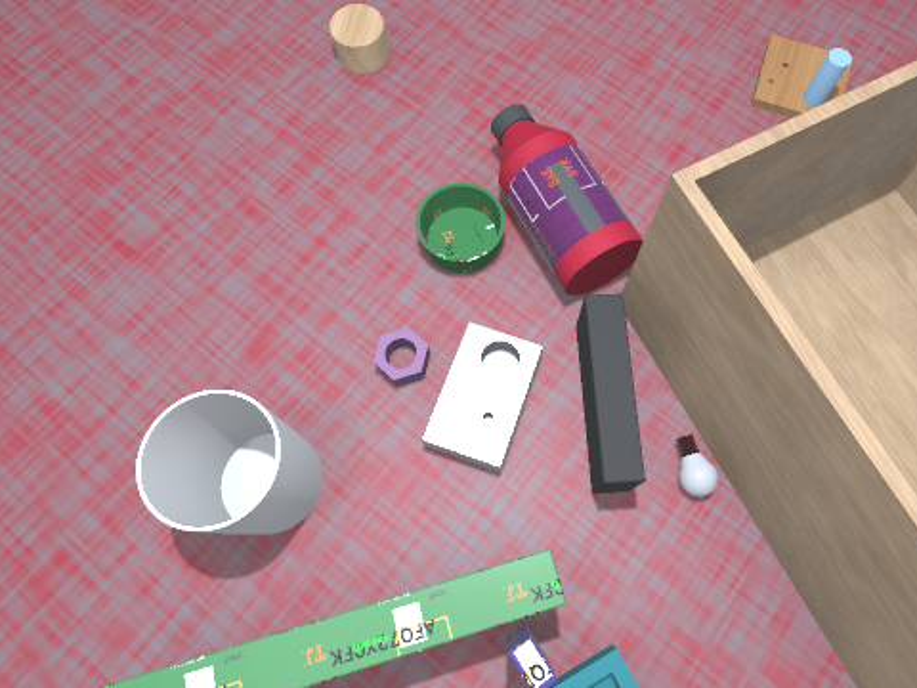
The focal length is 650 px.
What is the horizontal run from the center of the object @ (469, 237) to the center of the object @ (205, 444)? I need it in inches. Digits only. 8
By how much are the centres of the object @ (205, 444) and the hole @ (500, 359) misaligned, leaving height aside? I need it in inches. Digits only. 6
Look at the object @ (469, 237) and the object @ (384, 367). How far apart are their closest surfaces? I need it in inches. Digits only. 2
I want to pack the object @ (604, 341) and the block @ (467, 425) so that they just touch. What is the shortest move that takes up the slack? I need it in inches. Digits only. 1
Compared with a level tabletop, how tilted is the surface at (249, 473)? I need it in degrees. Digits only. 0
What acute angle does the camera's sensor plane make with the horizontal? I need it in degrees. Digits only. 20
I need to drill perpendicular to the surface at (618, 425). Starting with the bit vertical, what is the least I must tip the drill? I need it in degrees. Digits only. 0
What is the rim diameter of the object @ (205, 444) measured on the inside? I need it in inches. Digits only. 3
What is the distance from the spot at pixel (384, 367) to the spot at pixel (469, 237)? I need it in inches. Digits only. 5
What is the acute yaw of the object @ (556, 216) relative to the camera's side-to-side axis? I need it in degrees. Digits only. 63
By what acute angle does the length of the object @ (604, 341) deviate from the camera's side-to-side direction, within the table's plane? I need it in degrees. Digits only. 88
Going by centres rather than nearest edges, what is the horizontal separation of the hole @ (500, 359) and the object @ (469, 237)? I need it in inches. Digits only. 4
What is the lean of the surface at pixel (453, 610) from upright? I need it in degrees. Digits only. 90
